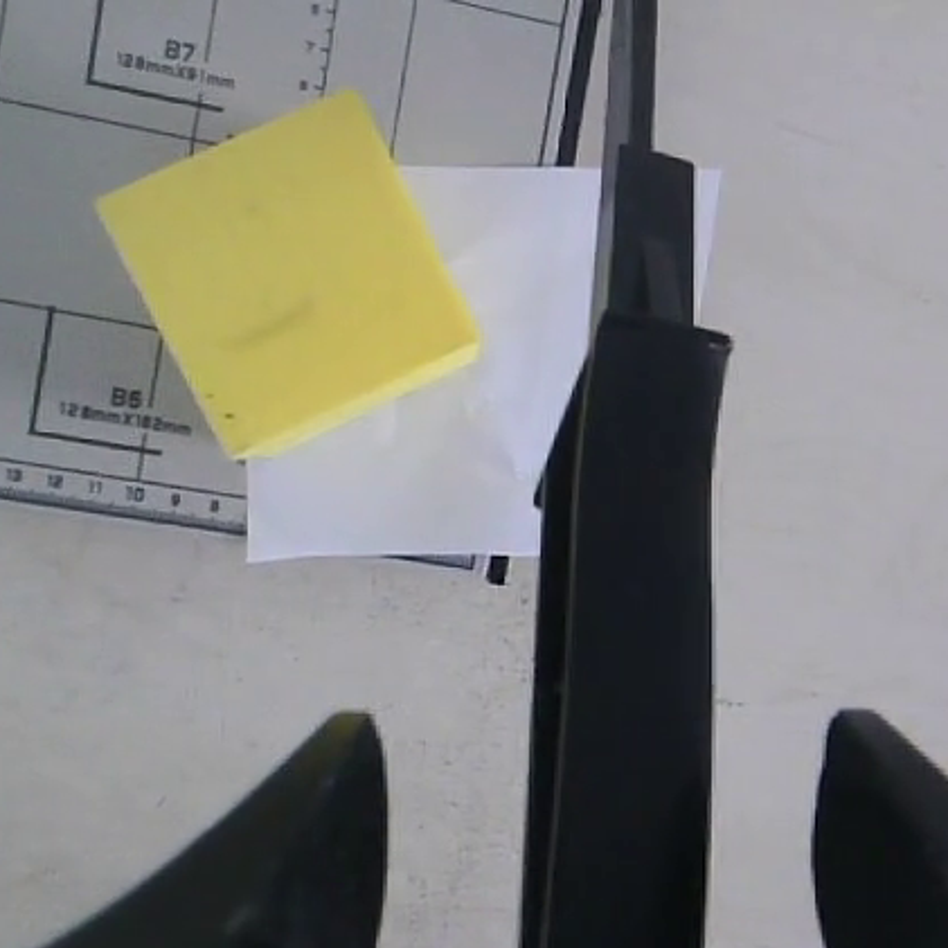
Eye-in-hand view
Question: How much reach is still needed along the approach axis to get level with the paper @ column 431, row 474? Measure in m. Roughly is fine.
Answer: 0.18 metres.

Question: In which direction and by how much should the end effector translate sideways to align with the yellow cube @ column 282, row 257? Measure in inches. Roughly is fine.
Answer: Left: 3 inches.

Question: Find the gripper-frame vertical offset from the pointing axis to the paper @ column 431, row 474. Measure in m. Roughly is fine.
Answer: Down: 0.03 metres.

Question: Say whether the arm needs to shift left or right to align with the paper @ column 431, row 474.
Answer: Left.

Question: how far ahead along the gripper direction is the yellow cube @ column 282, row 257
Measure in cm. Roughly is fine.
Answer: 14 centimetres.

